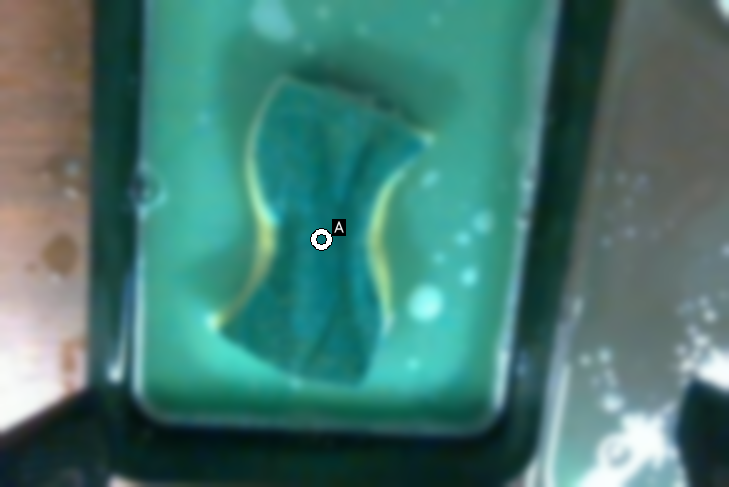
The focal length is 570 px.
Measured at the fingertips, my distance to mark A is 0.145 metres.
